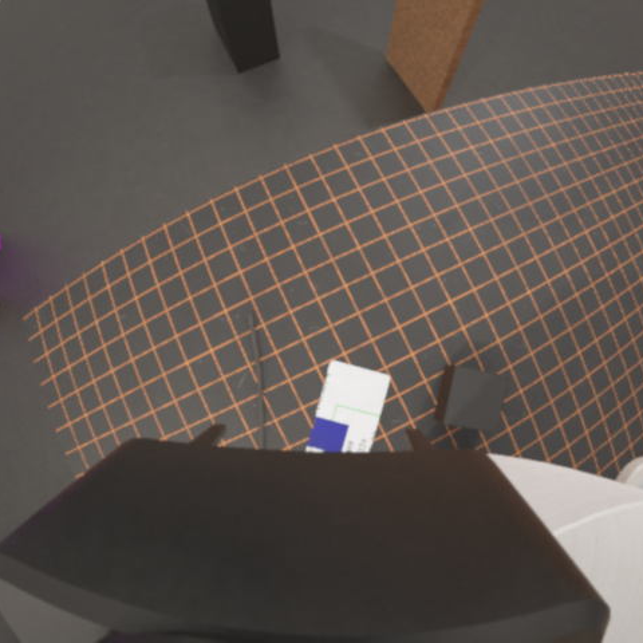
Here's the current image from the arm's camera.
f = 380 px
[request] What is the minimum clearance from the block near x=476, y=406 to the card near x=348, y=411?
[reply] 4.7 cm
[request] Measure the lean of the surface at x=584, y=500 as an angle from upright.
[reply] 1°
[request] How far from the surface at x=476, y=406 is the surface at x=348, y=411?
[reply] 11.0 cm
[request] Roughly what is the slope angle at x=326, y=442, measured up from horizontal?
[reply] 0°
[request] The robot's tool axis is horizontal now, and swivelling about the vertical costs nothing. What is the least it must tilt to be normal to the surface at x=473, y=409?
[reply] 90°
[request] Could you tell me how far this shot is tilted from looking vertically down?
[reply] 7°
